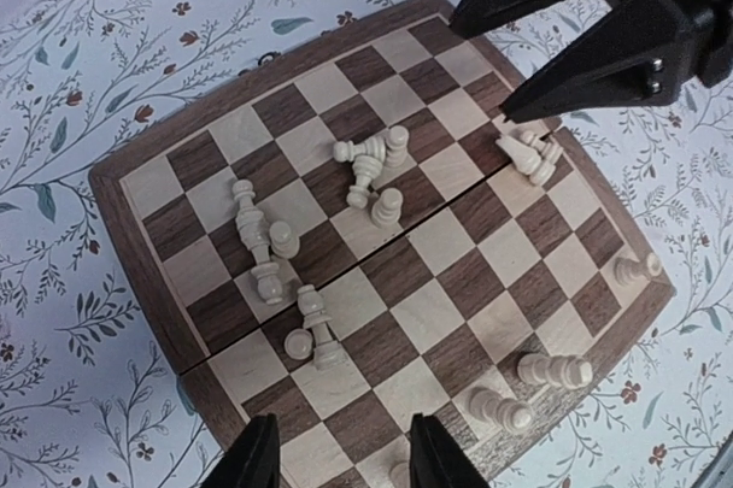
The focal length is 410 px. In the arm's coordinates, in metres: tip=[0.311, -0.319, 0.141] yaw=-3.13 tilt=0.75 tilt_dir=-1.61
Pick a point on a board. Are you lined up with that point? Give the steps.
Board: pixel (490, 272)
Going straight down, the gripper lands at: (335, 392)
Error right in the picture ≈ 0.085 m
Error up in the picture ≈ 0.063 m
Picture right, in the arm's axes = (cos(yaw), sin(yaw)) = (cos(-3.13), sin(-3.13)) = (-1.000, -0.012)
Picture up, in the arm's axes = (-sin(yaw), cos(yaw)) = (0.012, -1.000)
Move = error right · picture right + error up · picture up = 0.085 · (-1.000, -0.012) + 0.063 · (0.012, -1.000) = (-0.084, -0.064) m
New position = tip + move = (0.311, -0.319) + (-0.084, -0.064) = (0.227, -0.383) m
Length of the move = √((-0.084)² + (-0.064)²) = 0.106 m
Lined up (within 0.02 m)? 0.106 ≥ 0.02, so no
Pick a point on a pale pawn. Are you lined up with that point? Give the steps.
Pale pawn: pixel (570, 372)
Going straight down, the gripper lands at: (335, 392)
Error right in the picture ≈ 0.104 m
Error up in the picture ≈ 0.007 m
Picture right, in the arm's axes = (cos(yaw), sin(yaw)) = (cos(-3.13), sin(-3.13)) = (-1.000, -0.012)
Picture up, in the arm's axes = (-sin(yaw), cos(yaw)) = (0.012, -1.000)
Move = error right · picture right + error up · picture up = 0.104 · (-1.000, -0.012) + 0.007 · (0.012, -1.000) = (-0.104, -0.008) m
New position = tip + move = (0.311, -0.319) + (-0.104, -0.008) = (0.207, -0.327) m
Length of the move = √((-0.104)² + (-0.008)²) = 0.104 m
Lined up (within 0.02 m)? 0.104 ≥ 0.02, so no
